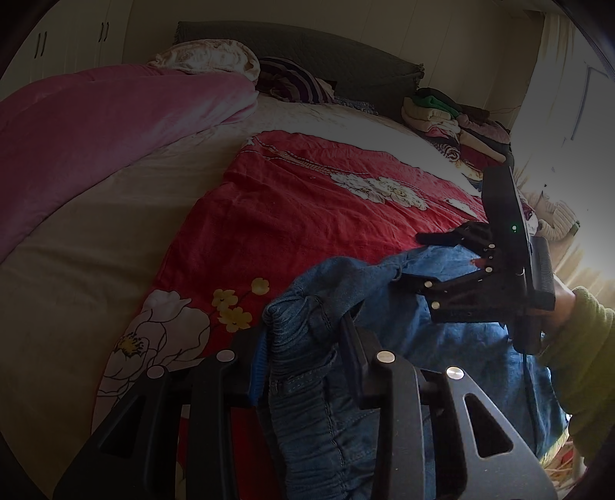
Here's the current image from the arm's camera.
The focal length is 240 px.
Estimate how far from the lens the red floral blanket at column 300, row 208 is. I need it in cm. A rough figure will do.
26
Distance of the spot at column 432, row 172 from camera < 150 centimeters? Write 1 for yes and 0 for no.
1
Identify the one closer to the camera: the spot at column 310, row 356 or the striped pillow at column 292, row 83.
spot at column 310, row 356
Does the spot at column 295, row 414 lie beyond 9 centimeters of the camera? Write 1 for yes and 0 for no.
1
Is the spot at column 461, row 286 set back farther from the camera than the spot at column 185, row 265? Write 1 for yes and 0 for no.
0
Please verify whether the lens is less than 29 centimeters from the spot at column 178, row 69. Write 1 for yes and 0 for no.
0
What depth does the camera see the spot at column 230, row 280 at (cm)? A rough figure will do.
20
